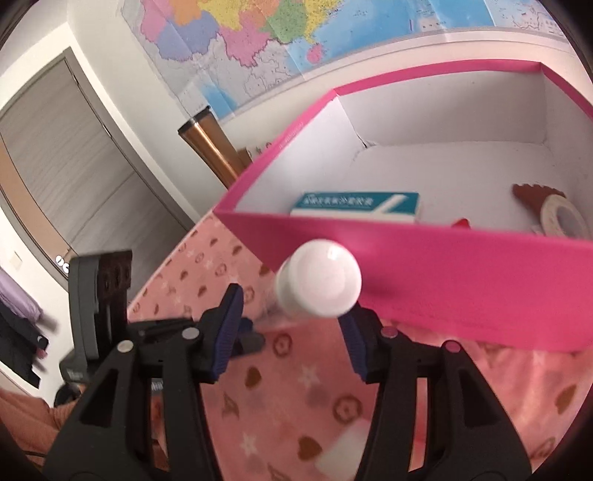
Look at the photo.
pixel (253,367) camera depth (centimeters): 17
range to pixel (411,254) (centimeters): 7
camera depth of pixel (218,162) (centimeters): 45
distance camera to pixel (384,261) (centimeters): 9
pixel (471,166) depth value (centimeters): 18
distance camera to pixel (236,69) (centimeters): 38
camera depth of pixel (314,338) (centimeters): 17
